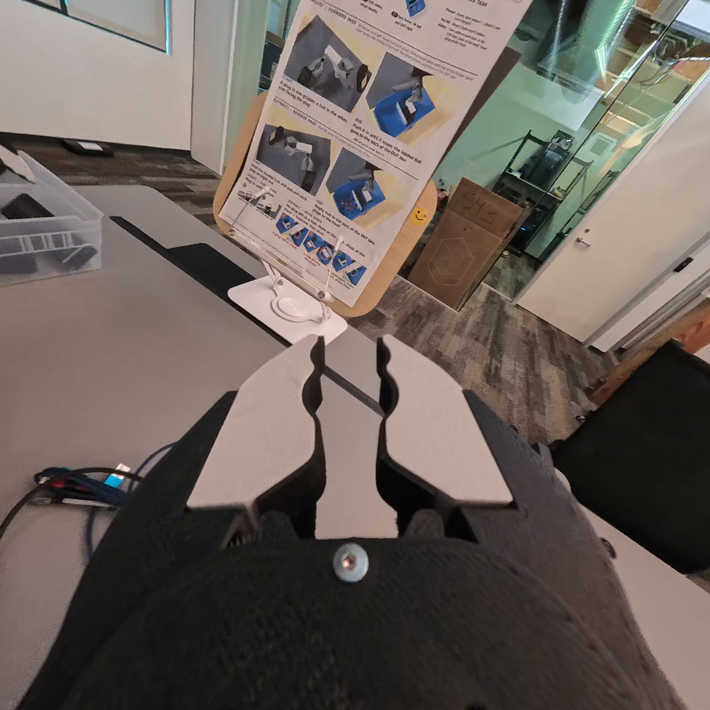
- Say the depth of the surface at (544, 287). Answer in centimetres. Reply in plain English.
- 350.8 cm or so.
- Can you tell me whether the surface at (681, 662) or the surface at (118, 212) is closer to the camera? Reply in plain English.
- It looks like the surface at (681, 662) is nearer.
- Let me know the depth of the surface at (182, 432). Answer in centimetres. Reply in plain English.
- 37.6 cm.
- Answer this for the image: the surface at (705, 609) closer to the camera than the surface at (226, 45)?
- Yes.
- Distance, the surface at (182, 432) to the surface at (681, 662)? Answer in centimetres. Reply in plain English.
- My estimate is 77.2 cm.
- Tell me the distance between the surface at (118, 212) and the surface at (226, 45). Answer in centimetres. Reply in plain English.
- It comes to 296.0 cm.
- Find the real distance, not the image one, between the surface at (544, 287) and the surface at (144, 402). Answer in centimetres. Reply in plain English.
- Approximately 409.5 cm.
